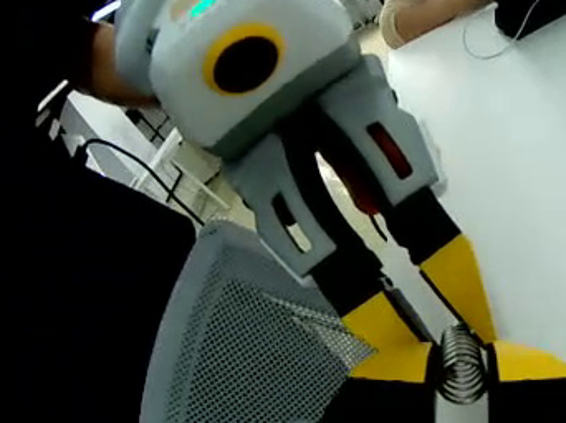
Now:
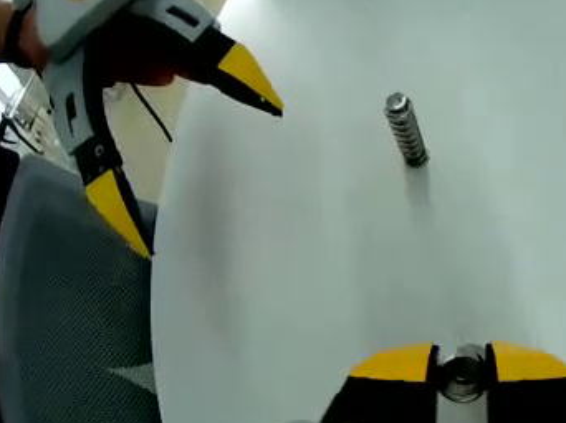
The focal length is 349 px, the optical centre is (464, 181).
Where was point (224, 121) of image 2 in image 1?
[455, 190]
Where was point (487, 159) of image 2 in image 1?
out of view
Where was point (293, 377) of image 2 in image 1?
out of view
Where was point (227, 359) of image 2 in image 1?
hidden
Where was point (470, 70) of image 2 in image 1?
out of view
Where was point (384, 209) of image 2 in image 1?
out of view
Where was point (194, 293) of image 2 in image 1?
hidden
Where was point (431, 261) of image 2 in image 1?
out of view
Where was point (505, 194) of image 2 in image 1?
out of view
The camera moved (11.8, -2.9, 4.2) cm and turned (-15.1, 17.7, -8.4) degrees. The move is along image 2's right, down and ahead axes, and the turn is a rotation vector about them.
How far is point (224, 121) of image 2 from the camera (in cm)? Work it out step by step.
In image 1: (455, 190)
Lens distortion: too large to triangulate
Estimated depth ≈ 26.3 cm
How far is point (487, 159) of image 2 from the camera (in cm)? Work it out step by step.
In image 1: out of view, so can't triangulate
Estimated depth ≈ 22.1 cm
